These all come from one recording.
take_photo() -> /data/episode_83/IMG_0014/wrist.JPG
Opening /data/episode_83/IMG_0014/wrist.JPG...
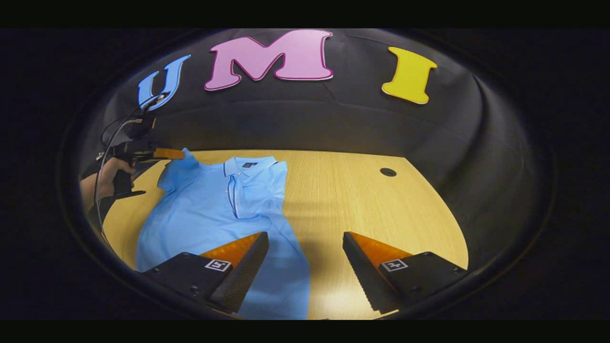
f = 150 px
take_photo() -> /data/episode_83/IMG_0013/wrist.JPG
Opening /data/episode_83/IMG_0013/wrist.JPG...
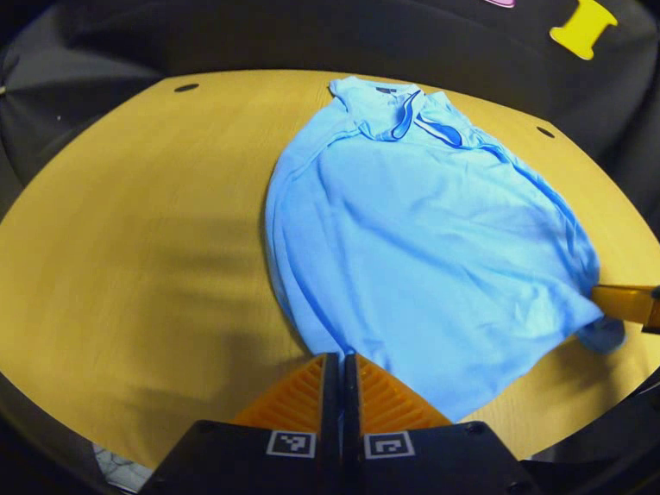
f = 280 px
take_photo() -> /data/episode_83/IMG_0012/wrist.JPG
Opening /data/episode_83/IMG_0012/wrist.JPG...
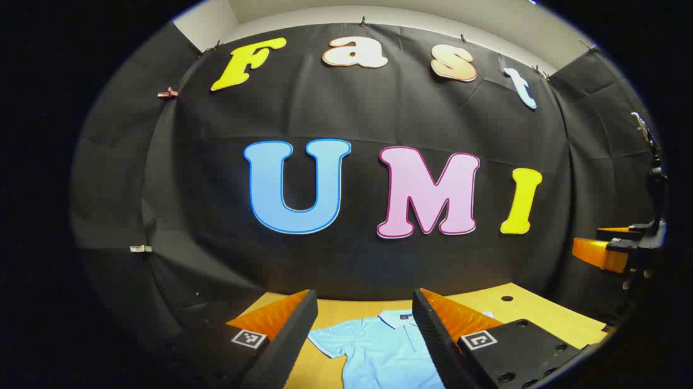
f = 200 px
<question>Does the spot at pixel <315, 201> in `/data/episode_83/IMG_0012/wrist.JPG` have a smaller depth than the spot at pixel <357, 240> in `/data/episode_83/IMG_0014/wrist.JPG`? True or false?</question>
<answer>False.</answer>
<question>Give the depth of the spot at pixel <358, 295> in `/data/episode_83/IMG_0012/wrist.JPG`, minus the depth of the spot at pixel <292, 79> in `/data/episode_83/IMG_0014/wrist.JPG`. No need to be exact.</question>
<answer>36 centimeters.</answer>
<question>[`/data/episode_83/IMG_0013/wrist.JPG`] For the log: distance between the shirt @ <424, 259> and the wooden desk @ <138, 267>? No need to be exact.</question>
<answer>20 centimeters.</answer>
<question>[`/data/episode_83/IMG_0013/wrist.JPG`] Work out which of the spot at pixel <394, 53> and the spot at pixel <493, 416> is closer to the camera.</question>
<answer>The spot at pixel <493, 416>.</answer>
